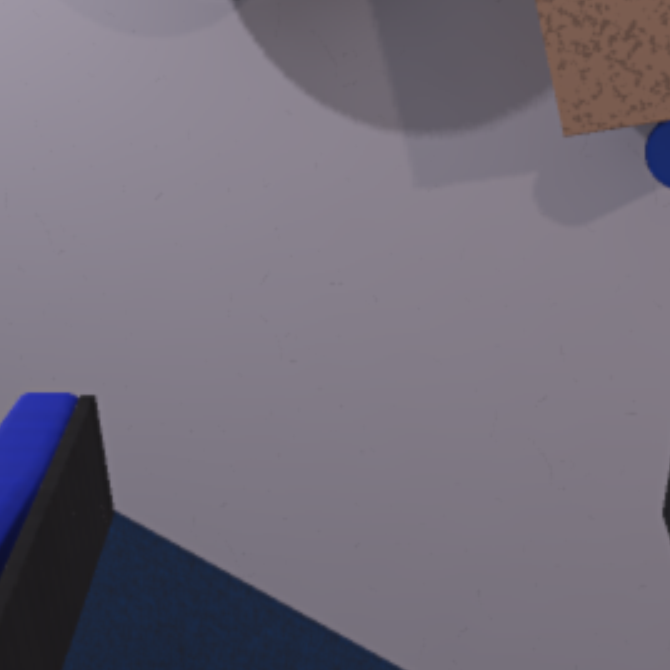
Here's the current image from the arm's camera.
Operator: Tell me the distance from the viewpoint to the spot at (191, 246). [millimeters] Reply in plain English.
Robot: The spot at (191, 246) is at a depth of 590 millimeters.
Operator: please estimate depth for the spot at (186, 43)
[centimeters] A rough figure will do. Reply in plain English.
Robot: In camera coordinates, the spot at (186, 43) has a depth of 54 centimeters.
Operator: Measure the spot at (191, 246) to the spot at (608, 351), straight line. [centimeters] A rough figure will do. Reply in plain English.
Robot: Taking depth into account, the spot at (191, 246) and the spot at (608, 351) are 24 centimeters apart.
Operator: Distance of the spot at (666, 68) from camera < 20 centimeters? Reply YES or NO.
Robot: NO
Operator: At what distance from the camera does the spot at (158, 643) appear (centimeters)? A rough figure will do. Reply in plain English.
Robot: The depth of the spot at (158, 643) is 232 centimeters.
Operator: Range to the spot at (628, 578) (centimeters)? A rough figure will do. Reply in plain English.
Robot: Looking through the camera, the spot at (628, 578) is about 54 centimeters away.
